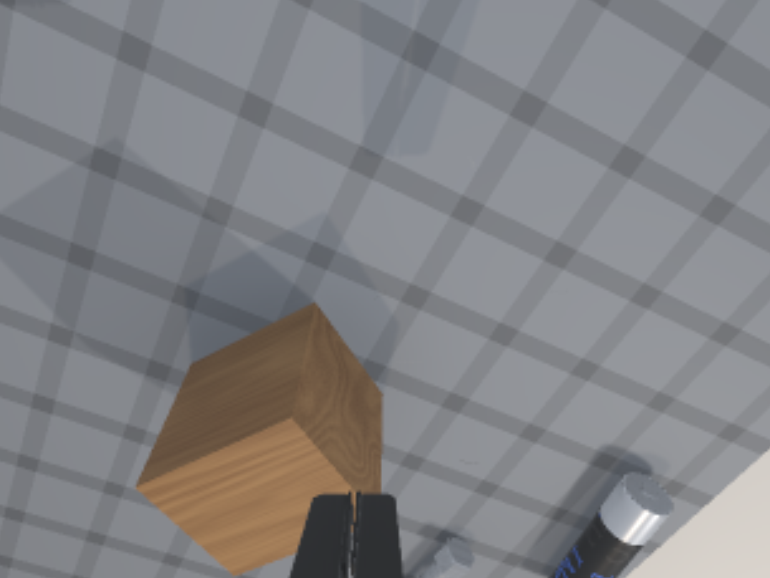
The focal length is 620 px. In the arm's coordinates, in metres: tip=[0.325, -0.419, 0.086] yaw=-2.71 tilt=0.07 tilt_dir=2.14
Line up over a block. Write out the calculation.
Block: pixel (266, 440)
Where the gripper would land: (368, 296)
Gap right in the picture ≈ -0.023 m
Gap up in the picture ≈ -0.008 m
Picture right, in the arm's axes = (cos(yaw), sin(yaw)) = (cos(-2.71), sin(-2.71)) = (-0.908, -0.418)
Picture up, in the arm's axes = (-sin(yaw), cos(yaw)) = (0.418, -0.908)
Move = gap right · picture right + gap up · picture up = -0.023 · (-0.908, -0.418) + (-0.008) · (0.418, -0.908) = (0.018, 0.017) m
Goal = tip + move = (0.325, -0.419) + (0.018, 0.017) = (0.343, -0.402) m
Distance to move = √(0.018² + 0.017²) = 0.025 m
Lined up before moving (within 0.02 m)? 0.025 ≥ 0.02, so no
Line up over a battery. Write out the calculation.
Battery: pixel (607, 546)
Where the gripper would land: (368, 296)
Gap right in the picture ≈ 0.079 m
Gap up in the picture ≈ -0.093 m
Picture right, in the arm's axes = (cos(yaw), sin(yaw)) = (cos(-2.71), sin(-2.71)) = (-0.908, -0.418)
Picture up, in the arm's axes = (-sin(yaw), cos(yaw)) = (0.418, -0.908)
Move = gap right · picture right + gap up · picture up = 0.079 · (-0.908, -0.418) + (-0.093) · (0.418, -0.908) = (-0.111, 0.051) m
Goal = tip + move = (0.325, -0.419) + (-0.111, 0.051) = (0.214, -0.368) m
Distance to move = √((-0.111)² + 0.051²) = 0.122 m
Lined up before moving (within 0.02 m)? 0.122 ≥ 0.02, so no
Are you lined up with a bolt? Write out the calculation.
Bolt: pixel (448, 564)
Where the gripper would land: (368, 296)
Gap right in the picture ≈ 0.025 m
Gap up in the picture ≈ -0.108 m
Picture right, in the arm's axes = (cos(yaw), sin(yaw)) = (cos(-2.71), sin(-2.71)) = (-0.908, -0.418)
Picture up, in the arm's axes = (-sin(yaw), cos(yaw)) = (0.418, -0.908)
Move = gap right · picture right + gap up · picture up = 0.025 · (-0.908, -0.418) + (-0.108) · (0.418, -0.908) = (-0.068, 0.088) m
Goal = tip + move = (0.325, -0.419) + (-0.068, 0.088) = (0.257, -0.331) m
Distance to move = √((-0.068)² + 0.088²) = 0.111 m
Lined up (within 0.02 m)? 0.111 ≥ 0.02, so no
